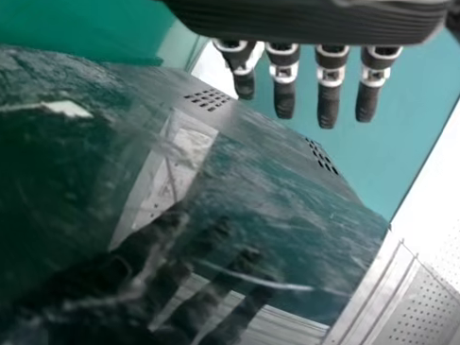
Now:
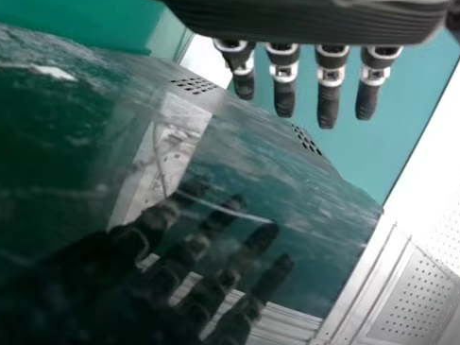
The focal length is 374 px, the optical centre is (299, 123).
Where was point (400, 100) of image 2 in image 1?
[414, 110]
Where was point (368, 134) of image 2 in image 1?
[381, 144]
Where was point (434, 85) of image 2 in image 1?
[447, 95]
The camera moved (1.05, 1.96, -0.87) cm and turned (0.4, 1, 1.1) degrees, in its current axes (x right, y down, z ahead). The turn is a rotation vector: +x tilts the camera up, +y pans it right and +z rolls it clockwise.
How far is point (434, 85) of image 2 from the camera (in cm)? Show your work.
Match in image 1: (447, 95)
Lens distortion: too large to triangulate
Estimated depth ≈ 74.1 cm
